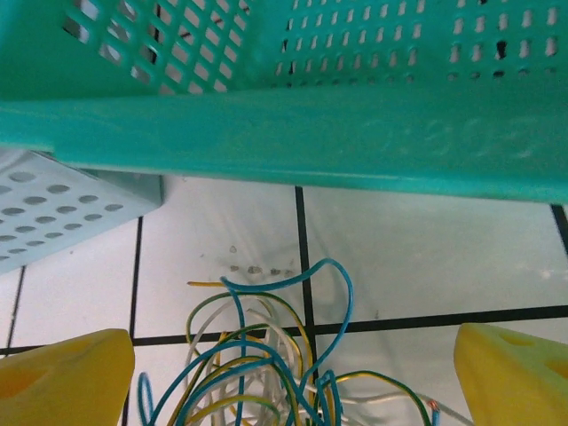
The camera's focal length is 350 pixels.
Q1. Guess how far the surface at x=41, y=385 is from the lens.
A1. The distance between the lens and the surface at x=41, y=385 is 0.065 metres.

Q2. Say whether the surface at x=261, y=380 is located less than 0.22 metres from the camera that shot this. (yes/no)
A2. Yes

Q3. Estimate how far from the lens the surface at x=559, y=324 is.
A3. As far as I can tell, the surface at x=559, y=324 is 0.118 metres from the camera.

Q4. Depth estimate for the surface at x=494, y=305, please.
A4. Measured from the camera, the surface at x=494, y=305 is 0.127 metres away.

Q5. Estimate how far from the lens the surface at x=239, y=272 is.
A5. The surface at x=239, y=272 has a depth from the camera of 0.171 metres.

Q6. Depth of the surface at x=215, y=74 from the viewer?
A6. The camera's distance to the surface at x=215, y=74 comes out to 0.174 metres.

